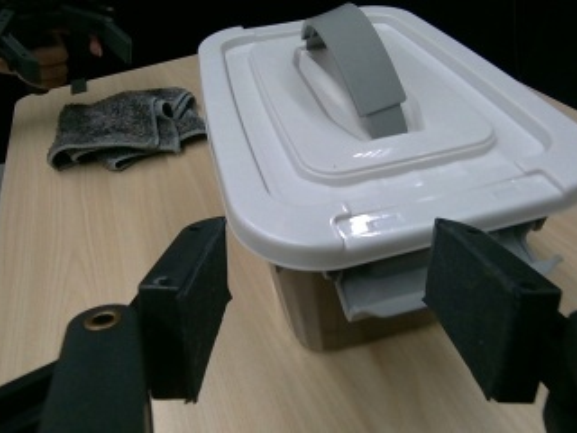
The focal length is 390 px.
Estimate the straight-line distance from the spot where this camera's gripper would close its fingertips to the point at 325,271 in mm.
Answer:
41

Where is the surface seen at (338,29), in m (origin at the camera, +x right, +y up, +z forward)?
(0.025, 0.095, 0.198)

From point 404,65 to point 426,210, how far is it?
13.7 cm

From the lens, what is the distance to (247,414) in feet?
0.751

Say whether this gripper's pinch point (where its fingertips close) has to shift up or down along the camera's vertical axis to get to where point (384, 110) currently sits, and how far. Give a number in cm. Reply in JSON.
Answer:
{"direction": "up", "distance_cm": 5.8}

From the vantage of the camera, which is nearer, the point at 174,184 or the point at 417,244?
the point at 417,244

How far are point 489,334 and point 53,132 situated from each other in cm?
53.5

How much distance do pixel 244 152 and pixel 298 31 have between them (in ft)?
0.550

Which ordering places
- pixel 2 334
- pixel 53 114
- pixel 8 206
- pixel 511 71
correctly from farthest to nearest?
1. pixel 511 71
2. pixel 53 114
3. pixel 8 206
4. pixel 2 334

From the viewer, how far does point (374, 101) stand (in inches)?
7.42

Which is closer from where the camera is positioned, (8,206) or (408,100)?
(408,100)

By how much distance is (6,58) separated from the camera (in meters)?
0.337

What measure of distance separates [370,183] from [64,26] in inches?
15.31

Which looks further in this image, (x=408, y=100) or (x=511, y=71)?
(x=511, y=71)

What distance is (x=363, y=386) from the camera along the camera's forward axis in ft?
0.771

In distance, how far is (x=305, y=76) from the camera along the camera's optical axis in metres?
0.235

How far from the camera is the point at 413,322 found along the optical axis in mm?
257

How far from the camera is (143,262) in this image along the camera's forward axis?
320mm

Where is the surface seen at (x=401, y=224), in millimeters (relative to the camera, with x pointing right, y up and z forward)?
(43, -3, 150)

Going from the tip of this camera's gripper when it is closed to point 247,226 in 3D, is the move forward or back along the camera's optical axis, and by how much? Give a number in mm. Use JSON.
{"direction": "forward", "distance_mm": 40}

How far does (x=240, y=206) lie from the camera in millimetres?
159

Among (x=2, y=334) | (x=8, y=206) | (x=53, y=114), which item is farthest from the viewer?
(x=53, y=114)

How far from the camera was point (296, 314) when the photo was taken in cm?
22.6

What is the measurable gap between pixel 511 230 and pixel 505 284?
0.117m

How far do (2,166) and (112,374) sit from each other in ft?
6.475

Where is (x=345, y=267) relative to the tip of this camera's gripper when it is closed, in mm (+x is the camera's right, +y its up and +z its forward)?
(13, -13, 39)

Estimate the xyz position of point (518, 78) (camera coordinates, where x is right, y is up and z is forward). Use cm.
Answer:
(91.7, 55.0, 154.7)
